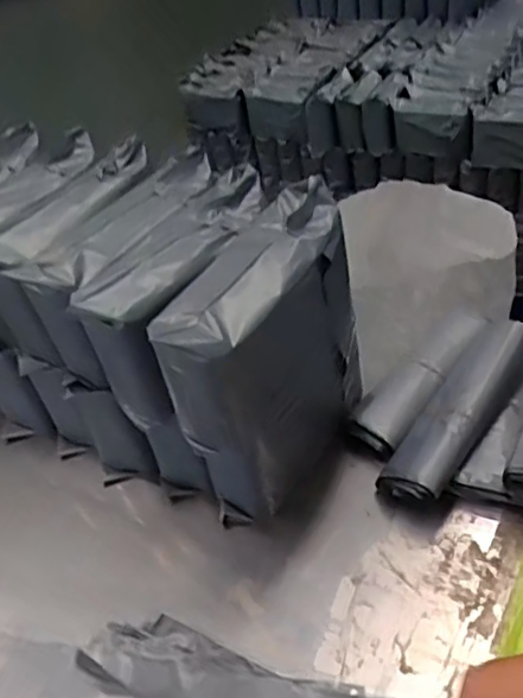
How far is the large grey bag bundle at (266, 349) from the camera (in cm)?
63.0
